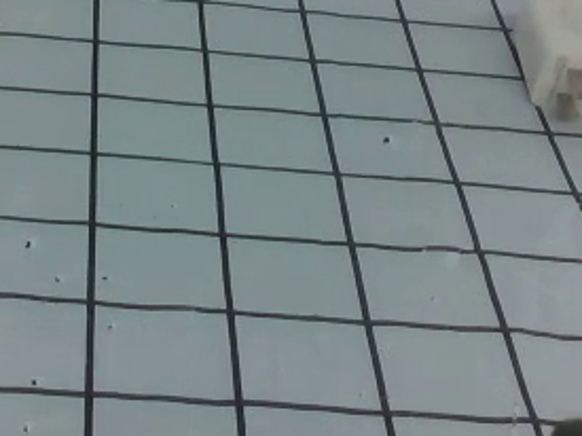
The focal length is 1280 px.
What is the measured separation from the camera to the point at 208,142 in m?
0.50

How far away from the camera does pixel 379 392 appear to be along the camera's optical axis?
42.1 centimetres

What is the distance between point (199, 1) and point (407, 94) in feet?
0.34

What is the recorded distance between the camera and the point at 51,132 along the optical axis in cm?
48.7

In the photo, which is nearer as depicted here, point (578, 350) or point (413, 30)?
point (578, 350)

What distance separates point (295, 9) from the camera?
23.24 inches

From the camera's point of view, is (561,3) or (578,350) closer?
(578,350)

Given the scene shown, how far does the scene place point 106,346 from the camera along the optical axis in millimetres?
410

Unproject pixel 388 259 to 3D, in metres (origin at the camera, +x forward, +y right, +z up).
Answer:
(0.471, 0.035, -0.015)

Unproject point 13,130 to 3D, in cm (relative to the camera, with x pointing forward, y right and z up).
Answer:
(48.1, -10.5, 3.4)

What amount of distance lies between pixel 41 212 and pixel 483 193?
0.571ft

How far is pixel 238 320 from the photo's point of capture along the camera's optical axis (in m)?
0.43

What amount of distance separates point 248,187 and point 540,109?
14.7 centimetres

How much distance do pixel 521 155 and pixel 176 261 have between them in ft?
0.54

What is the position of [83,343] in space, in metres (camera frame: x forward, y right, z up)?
(0.408, -0.066, -0.041)

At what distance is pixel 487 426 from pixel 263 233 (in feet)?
0.34

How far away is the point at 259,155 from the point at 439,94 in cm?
9.8

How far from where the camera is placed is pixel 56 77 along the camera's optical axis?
513 mm

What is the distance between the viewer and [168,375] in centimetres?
40.6

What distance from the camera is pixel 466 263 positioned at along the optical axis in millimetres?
478
